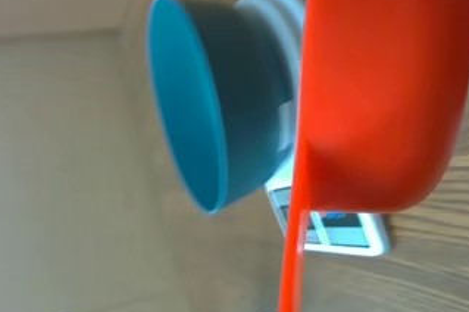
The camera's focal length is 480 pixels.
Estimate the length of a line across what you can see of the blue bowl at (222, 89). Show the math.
True span ~ 13.6 cm
Edges: (198, 0), (251, 192)
Span in the image = sqrt((251 - 198)**2 + (192 - 0)**2) = 199 px
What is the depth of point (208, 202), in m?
0.393
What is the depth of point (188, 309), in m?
1.138
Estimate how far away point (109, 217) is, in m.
1.062
